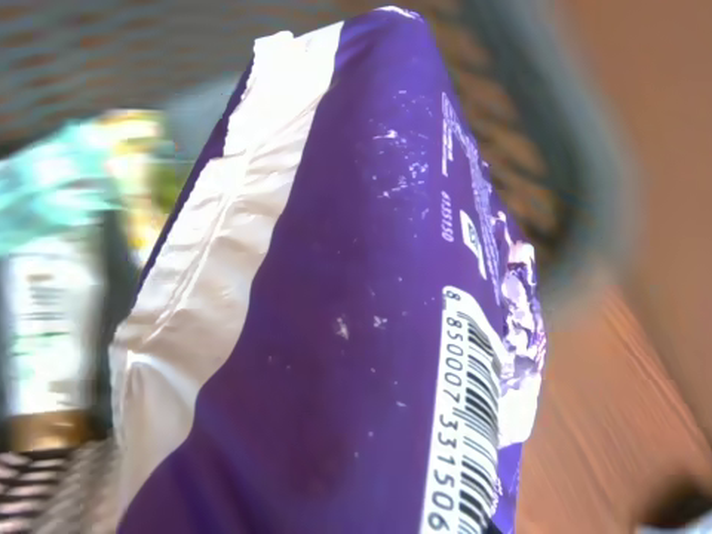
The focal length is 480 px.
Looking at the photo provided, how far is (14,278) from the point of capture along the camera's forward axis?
13.80 inches

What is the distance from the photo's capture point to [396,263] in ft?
0.295

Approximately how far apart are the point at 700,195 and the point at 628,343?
0.674 feet

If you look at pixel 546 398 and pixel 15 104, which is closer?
pixel 15 104

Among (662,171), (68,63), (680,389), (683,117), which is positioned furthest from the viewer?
(680,389)

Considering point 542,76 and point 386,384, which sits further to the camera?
point 542,76

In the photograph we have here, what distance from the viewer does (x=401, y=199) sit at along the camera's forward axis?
99mm

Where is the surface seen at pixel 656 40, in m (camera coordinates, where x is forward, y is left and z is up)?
(0.477, -0.284, 0.215)

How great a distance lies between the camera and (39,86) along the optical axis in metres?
0.349

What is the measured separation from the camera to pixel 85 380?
357mm

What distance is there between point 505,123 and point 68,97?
0.481 m

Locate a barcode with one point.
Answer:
(478,430)

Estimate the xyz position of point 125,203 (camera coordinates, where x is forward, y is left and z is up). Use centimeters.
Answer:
(36.8, 18.3, 5.0)

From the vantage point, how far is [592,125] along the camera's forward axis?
570 mm

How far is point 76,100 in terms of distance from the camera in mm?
384

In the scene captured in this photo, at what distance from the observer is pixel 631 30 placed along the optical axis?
49.0cm

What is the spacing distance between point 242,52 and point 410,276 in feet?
1.388

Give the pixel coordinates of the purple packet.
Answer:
(333,297)

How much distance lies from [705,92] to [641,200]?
0.437ft
